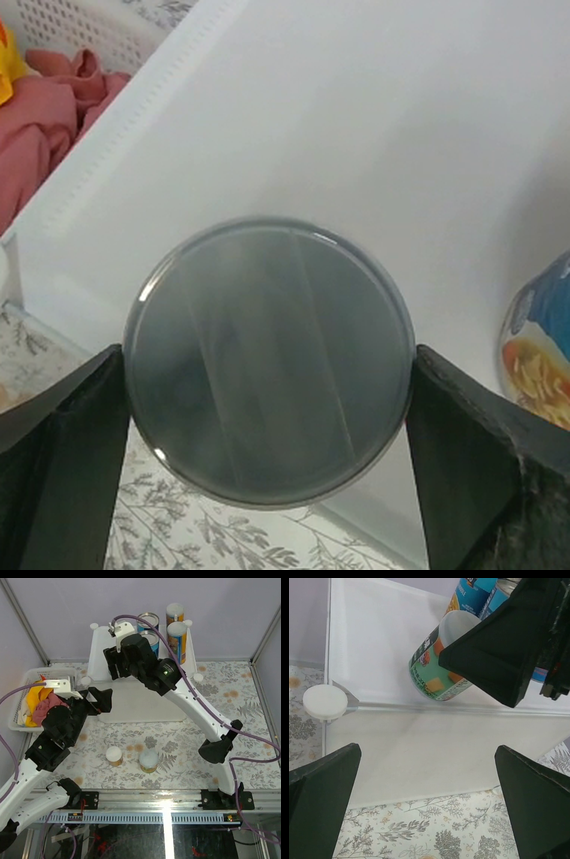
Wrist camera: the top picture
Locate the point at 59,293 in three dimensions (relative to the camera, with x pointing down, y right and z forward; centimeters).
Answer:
(0.3, -8.3, 21.5)

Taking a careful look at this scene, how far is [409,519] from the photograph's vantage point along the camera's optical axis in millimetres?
195

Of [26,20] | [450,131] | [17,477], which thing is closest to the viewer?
[17,477]

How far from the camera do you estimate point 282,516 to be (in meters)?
0.480

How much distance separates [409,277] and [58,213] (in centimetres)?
13.7

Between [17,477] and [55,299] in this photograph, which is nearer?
[17,477]

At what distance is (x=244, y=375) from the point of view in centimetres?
13.2

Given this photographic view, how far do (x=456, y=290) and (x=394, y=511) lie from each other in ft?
0.275

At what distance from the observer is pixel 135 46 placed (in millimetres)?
530

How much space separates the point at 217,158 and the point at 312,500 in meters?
0.148

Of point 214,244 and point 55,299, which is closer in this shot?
point 214,244

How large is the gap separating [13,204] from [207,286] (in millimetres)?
359

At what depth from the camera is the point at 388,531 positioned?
19.3cm

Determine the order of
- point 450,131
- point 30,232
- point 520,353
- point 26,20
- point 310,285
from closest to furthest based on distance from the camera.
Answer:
point 310,285 < point 520,353 < point 30,232 < point 450,131 < point 26,20

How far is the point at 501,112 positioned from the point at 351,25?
7.6cm

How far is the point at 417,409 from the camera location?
12.4 cm

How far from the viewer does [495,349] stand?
0.220 m

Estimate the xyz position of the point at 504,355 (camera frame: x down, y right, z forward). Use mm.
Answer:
(25, 78, 211)

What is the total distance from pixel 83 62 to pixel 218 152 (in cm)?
39.4

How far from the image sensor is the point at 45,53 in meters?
0.592

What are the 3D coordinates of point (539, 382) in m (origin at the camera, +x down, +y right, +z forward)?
(0.031, 0.080, 0.188)

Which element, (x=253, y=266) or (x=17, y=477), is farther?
(x=253, y=266)

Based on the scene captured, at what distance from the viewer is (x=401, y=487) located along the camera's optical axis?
0.650 feet
